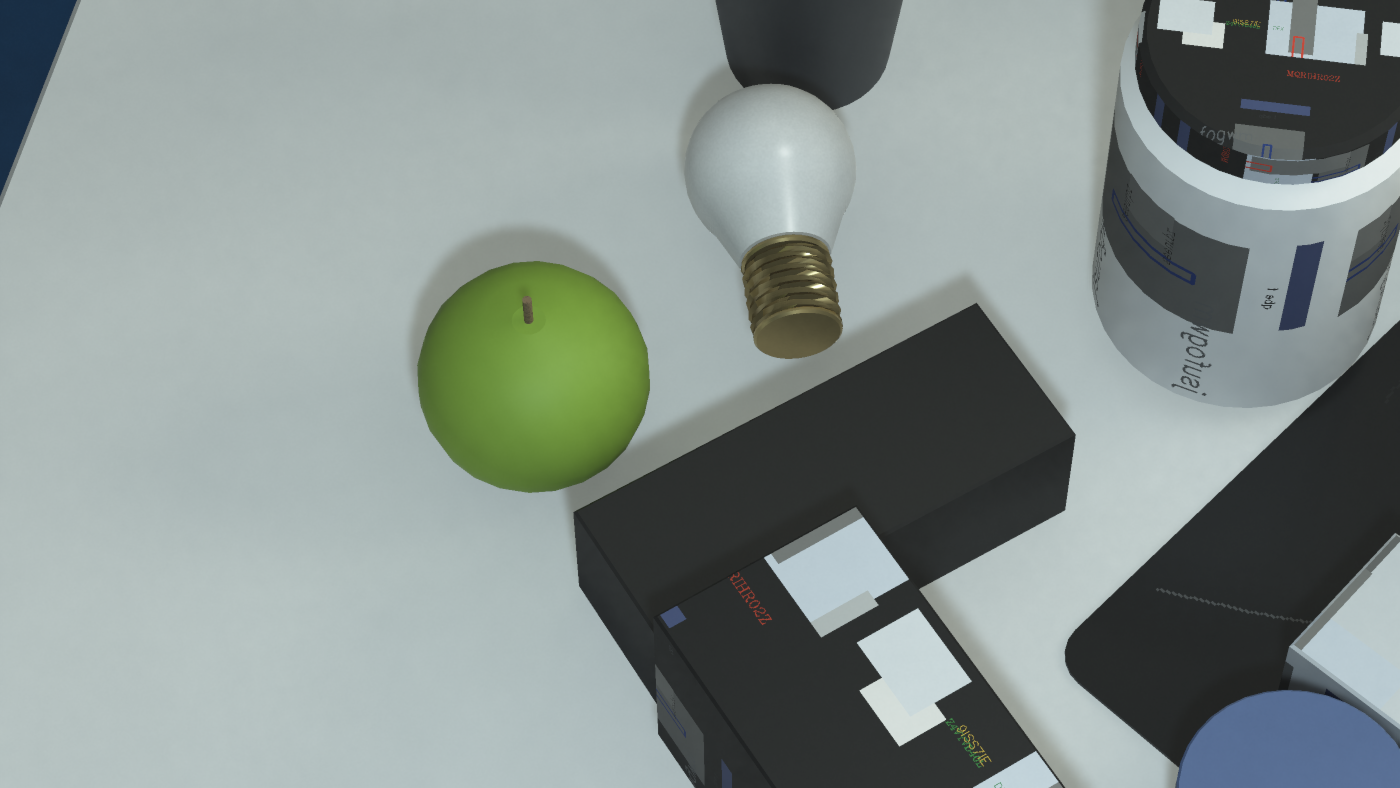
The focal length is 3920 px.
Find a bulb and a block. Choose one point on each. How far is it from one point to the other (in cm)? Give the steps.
Bulb: at (776, 208), depth ≈ 108.5 cm
Block: at (834, 447), depth ≈ 104.2 cm
Gap across the image ≈ 6.7 cm
Depth gap = 108.5 − 104.2 = 4.3 cm
Distance = √(gap across the image² + depth gap²) = √(6.7² + 4.3²) = 8.0 cm
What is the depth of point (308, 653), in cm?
106.0
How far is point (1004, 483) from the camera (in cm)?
104.4
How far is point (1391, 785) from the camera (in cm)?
99.5
